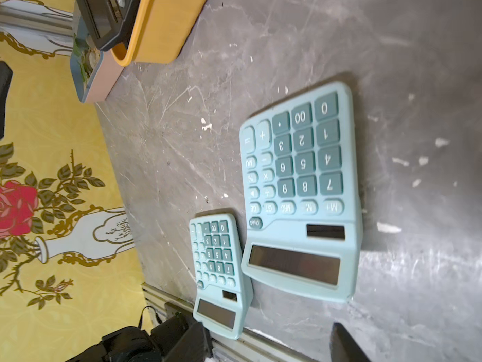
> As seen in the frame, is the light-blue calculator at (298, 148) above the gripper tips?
Yes.
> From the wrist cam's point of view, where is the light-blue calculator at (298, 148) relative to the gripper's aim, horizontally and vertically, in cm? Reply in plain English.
I'd say 2.8 cm to the right and 4.2 cm up.
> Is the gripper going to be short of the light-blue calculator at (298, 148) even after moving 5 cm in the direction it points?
yes
